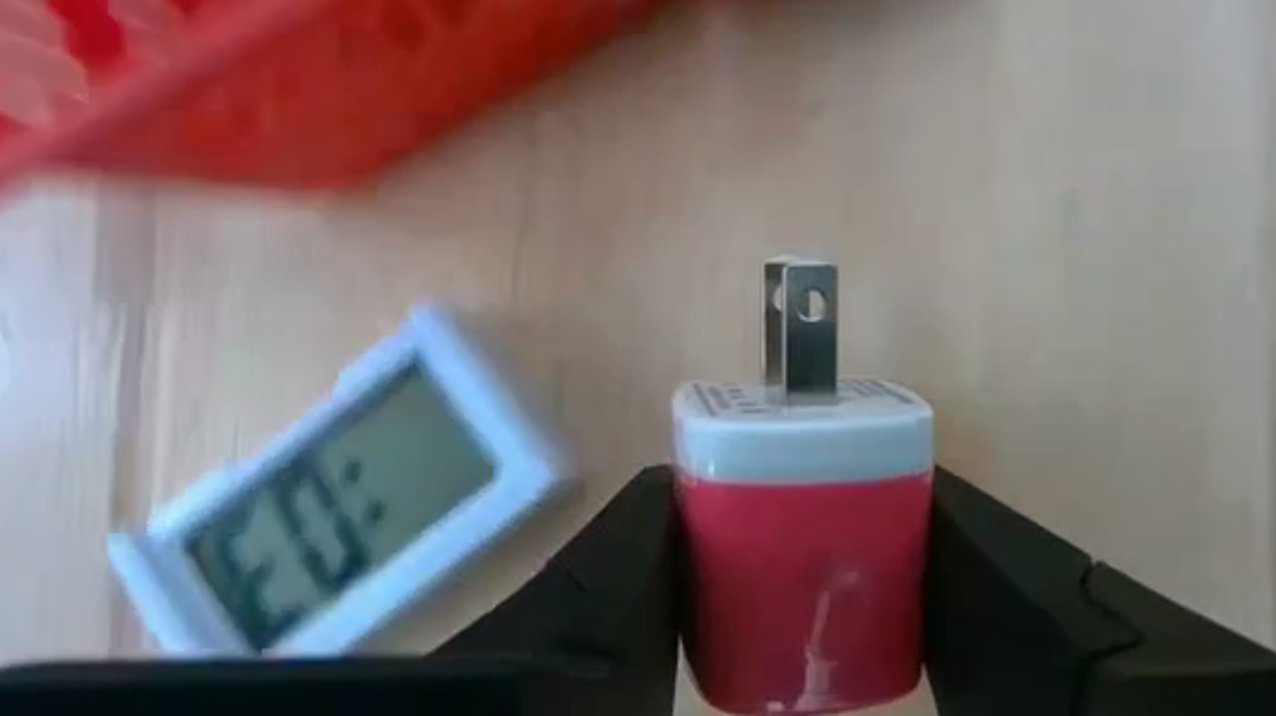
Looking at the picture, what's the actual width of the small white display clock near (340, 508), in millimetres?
About 32 mm.
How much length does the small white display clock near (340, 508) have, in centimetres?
About 6.2 cm.
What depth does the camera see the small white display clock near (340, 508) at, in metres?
About 0.114 m.
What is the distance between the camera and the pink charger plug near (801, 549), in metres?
About 0.082 m.
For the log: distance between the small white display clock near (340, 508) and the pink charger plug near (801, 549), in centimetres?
About 7.2 cm.
